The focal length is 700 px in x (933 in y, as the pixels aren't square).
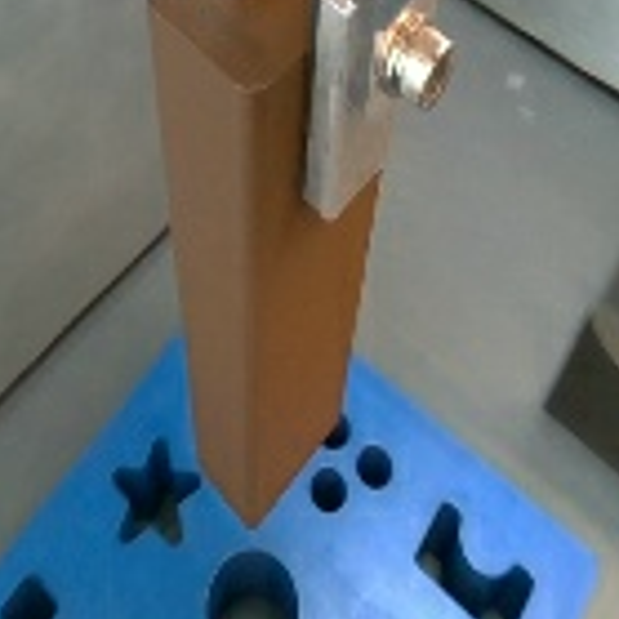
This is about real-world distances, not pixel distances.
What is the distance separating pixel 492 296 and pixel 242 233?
1.184 ft

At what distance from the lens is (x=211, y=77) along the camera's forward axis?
0.128 m

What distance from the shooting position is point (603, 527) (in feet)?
1.355

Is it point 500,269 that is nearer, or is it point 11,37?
point 11,37

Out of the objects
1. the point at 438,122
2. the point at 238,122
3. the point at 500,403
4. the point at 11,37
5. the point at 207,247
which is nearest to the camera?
the point at 238,122

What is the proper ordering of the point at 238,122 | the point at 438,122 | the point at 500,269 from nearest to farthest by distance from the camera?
the point at 238,122
the point at 500,269
the point at 438,122

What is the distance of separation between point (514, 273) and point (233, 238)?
1.230ft

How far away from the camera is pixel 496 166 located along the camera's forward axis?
21.02 inches

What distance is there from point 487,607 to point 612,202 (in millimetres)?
265

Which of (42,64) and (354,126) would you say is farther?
(42,64)

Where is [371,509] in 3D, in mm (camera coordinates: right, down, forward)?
(30, 75, 355)

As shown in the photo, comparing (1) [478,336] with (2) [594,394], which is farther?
(1) [478,336]

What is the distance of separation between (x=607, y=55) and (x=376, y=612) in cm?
40.8

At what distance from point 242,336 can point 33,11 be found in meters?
0.315

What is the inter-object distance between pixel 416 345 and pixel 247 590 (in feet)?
0.542

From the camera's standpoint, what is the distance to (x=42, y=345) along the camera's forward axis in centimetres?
43.3

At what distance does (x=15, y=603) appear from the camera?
32.9 centimetres

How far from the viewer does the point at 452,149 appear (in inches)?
21.30

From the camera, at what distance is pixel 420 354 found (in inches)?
18.00

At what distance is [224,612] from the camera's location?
371 millimetres

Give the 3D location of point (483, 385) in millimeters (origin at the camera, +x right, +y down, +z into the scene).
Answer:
(108, 35, 450)

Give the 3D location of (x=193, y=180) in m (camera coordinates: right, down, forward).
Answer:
(-0.025, -0.021, 0.151)

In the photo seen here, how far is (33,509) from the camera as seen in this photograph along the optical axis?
0.395 meters
